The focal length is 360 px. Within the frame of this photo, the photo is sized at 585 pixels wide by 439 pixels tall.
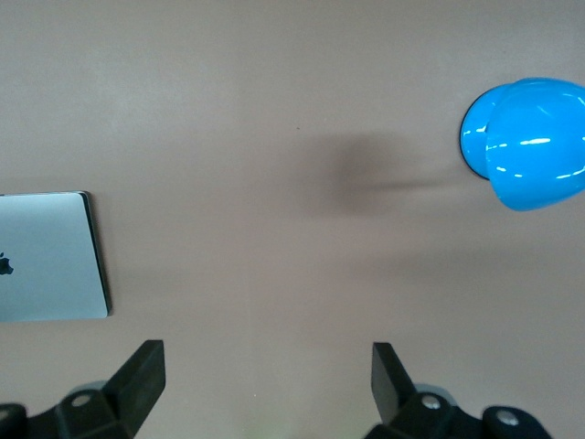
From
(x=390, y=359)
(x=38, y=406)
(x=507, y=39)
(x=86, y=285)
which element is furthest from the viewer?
(x=38, y=406)

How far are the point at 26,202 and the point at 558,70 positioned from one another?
2.683ft

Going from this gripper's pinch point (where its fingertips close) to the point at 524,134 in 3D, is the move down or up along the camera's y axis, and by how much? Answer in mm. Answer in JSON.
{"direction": "up", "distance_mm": 132}

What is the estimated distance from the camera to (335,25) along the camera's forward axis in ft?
1.627

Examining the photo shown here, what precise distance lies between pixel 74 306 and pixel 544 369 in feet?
2.675

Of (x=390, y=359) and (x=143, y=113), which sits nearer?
(x=390, y=359)

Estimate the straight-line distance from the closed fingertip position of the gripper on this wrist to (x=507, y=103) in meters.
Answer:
0.288

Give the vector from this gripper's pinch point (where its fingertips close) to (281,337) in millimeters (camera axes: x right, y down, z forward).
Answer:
(-11, 139, 440)

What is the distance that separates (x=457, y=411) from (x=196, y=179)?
0.498 metres

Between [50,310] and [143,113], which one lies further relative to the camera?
[50,310]

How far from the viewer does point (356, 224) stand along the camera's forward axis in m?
0.560

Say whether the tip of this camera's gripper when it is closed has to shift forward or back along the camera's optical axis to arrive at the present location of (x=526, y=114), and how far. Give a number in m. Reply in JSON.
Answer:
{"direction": "forward", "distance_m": 0.130}

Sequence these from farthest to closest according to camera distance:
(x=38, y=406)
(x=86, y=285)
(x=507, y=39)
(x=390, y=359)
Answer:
(x=38, y=406), (x=86, y=285), (x=507, y=39), (x=390, y=359)

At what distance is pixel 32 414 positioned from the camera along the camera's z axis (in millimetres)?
635

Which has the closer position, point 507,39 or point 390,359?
point 390,359

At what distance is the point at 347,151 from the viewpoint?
0.535 meters

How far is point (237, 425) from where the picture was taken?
642 millimetres

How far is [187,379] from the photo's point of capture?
0.619 metres

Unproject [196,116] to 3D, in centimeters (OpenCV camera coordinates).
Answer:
(-14.6, -15.4, 52.2)

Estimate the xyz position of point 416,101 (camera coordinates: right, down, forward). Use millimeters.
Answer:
(179, -176, 520)

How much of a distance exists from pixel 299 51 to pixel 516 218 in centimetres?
42.5

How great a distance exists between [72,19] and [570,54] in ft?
2.333

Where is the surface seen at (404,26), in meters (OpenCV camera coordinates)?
(0.155, -0.276, 0.497)

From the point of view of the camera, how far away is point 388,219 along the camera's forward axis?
55.9 cm

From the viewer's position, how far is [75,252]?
55.6 cm

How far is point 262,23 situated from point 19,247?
20.00 inches

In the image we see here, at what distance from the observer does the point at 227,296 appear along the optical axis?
586 mm
